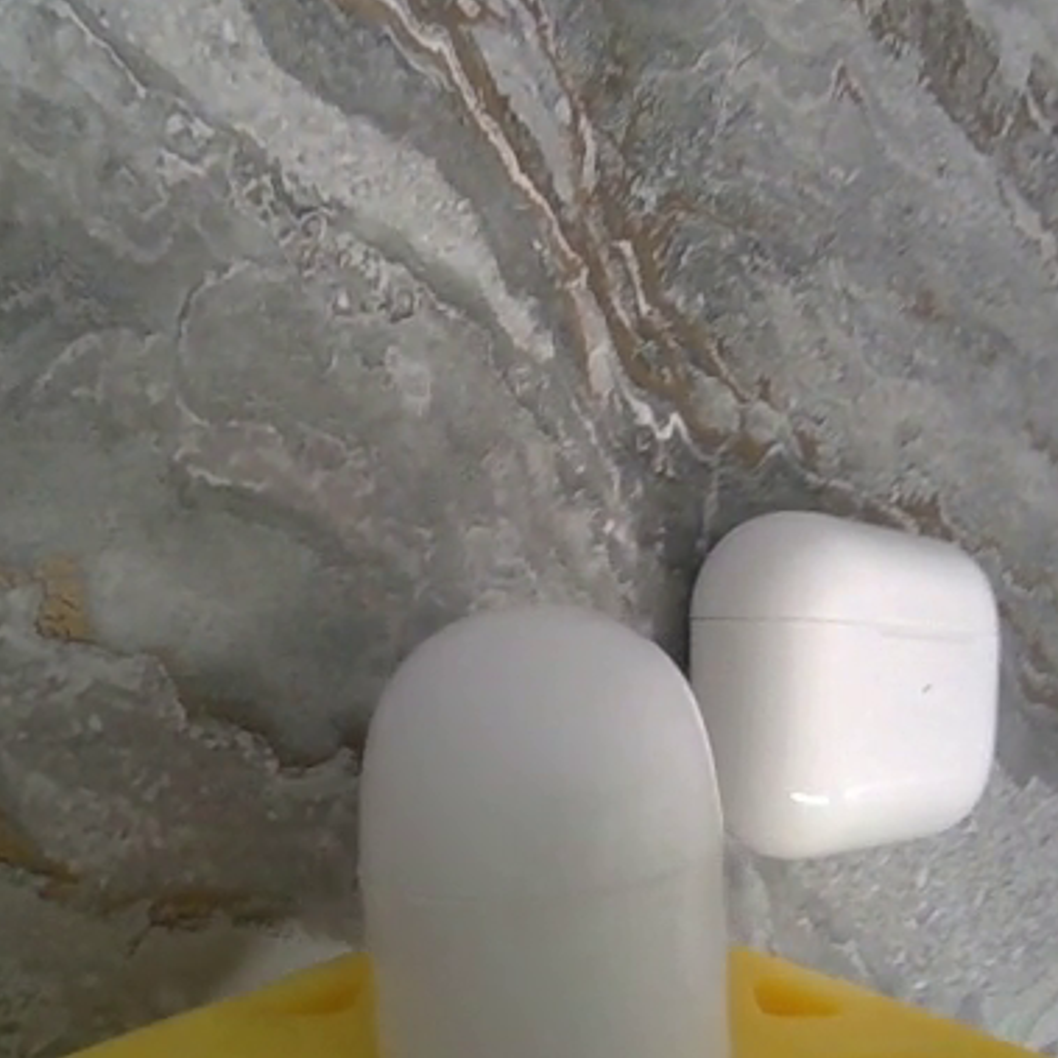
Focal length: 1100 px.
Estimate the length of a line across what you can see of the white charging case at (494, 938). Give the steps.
Physical size ≈ 2.1 cm
Endpoints: (365, 941), (728, 933)
Size in pixels = sqrt((728 - 365)^2 + (941 - 933)^2) = 363 px
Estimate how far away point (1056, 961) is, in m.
0.228
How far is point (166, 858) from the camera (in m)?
0.096
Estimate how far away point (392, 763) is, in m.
0.061
